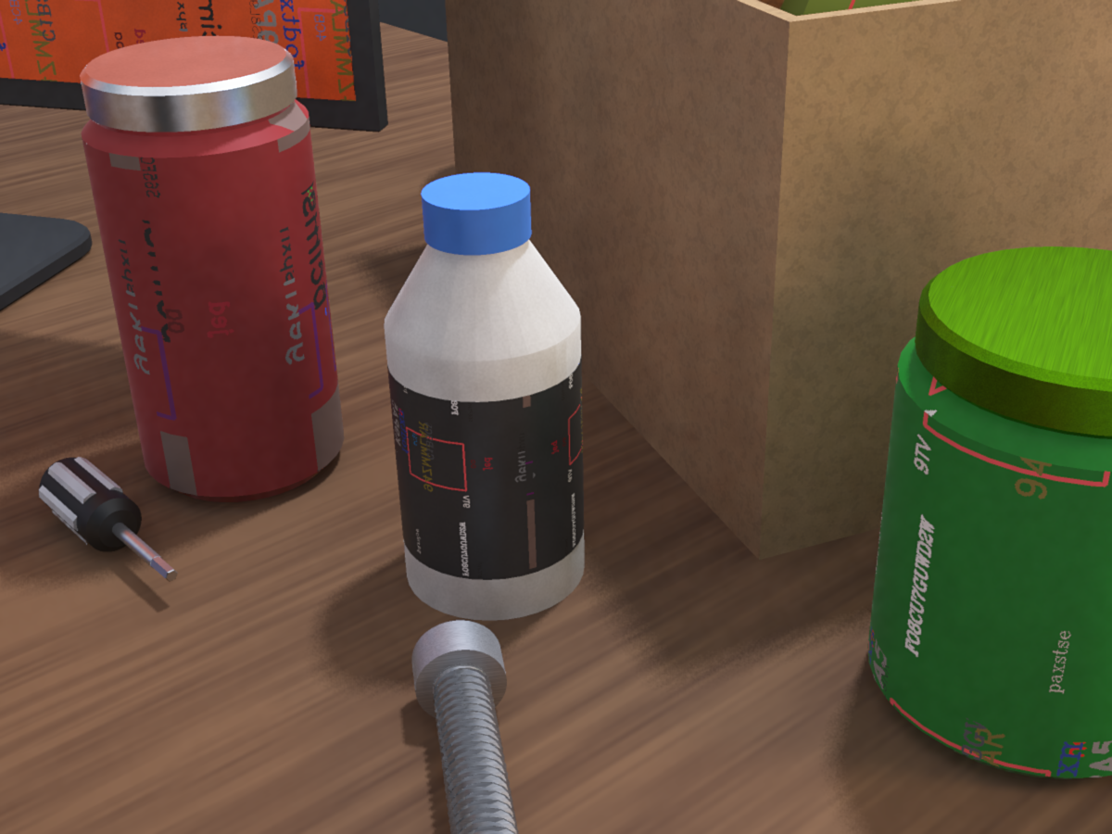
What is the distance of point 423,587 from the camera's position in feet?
1.404

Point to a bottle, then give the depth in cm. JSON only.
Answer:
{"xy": [486, 409], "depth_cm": 38.7}

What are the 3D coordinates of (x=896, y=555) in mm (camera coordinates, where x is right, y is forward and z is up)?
(88, 360, -36)

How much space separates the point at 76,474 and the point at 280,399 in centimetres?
7.2

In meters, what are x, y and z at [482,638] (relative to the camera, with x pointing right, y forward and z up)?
(-0.020, 0.378, -0.060)

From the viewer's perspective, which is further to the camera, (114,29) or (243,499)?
(114,29)

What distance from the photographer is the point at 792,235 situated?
395 millimetres

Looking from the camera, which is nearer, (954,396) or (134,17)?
(954,396)

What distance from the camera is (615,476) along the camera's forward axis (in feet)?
1.619

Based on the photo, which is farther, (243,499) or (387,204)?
(387,204)

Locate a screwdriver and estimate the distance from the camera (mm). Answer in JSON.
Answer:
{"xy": [97, 510], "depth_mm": 448}

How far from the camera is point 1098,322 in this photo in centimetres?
32.8

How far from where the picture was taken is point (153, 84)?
0.416m

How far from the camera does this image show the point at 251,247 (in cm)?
43.9

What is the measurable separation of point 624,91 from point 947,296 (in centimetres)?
16.8

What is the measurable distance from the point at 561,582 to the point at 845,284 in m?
0.123

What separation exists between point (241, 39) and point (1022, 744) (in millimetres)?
322

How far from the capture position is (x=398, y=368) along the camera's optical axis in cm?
39.5

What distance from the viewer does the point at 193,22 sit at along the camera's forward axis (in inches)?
20.99
